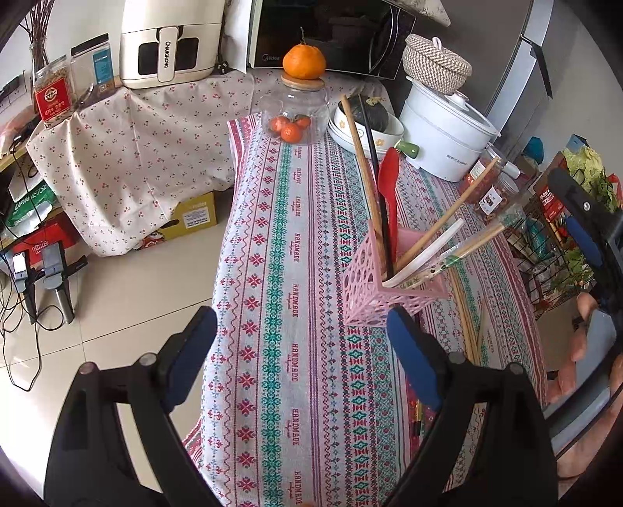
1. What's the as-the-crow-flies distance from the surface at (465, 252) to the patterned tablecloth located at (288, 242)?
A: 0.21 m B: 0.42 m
A
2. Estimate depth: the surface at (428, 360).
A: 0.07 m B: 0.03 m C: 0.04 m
A
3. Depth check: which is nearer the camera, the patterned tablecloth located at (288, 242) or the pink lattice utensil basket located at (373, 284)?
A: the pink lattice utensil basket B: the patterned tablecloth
A
